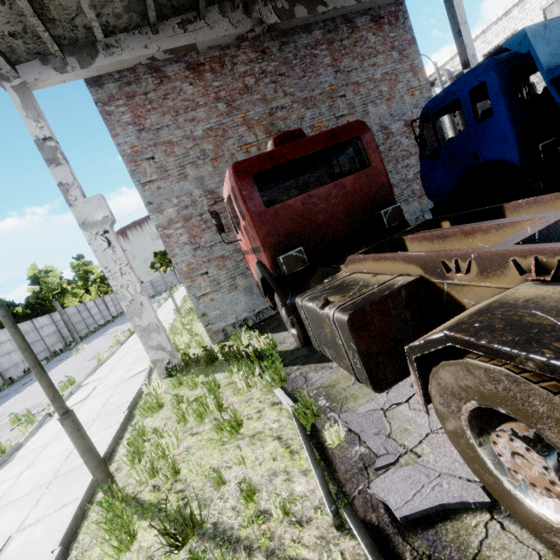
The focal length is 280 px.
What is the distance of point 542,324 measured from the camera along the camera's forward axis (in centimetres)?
133

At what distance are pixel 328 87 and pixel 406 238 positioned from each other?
7.93 metres

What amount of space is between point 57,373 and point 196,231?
45.3 ft

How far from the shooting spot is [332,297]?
299cm

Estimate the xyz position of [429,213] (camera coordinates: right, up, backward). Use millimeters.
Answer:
(5503, 2469, -10328)

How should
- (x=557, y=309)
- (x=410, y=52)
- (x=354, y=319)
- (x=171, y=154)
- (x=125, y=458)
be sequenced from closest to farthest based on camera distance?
1. (x=557, y=309)
2. (x=354, y=319)
3. (x=125, y=458)
4. (x=171, y=154)
5. (x=410, y=52)

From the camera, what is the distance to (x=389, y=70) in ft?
31.4

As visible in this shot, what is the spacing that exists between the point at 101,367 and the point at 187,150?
9701mm

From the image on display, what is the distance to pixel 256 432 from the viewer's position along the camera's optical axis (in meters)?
3.75

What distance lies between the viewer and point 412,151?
10000 mm

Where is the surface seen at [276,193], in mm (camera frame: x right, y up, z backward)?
(-96, 2701, -8773)

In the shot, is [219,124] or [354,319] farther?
[219,124]

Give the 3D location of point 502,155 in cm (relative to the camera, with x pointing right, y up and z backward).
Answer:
(425, 238, -535)

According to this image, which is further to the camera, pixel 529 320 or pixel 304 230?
pixel 304 230

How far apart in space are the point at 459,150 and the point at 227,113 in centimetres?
624

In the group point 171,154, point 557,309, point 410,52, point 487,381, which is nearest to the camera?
point 557,309

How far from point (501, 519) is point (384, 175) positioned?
503 centimetres

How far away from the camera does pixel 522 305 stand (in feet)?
5.03

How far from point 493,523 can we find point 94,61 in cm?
1018

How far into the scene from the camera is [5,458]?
20.6 ft

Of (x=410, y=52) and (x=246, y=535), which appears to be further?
(x=410, y=52)

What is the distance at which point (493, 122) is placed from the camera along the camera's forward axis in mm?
5258

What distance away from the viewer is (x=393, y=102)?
9.69 metres
